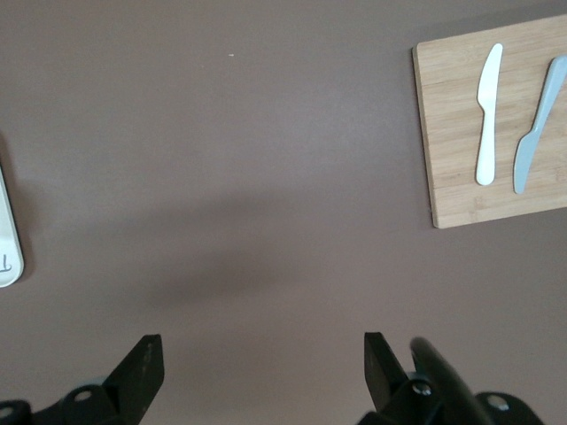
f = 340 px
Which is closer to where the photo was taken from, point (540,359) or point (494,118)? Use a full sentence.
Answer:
Depth-wise, of point (540,359) and point (494,118), the nearer is point (494,118).
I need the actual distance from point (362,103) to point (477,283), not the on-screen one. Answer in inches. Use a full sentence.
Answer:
The estimated distance from point (477,283) to point (362,103) is 11.8 inches.
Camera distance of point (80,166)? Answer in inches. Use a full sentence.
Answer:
Point (80,166) sits 17.8 inches from the camera.
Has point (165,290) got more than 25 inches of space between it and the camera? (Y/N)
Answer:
N.
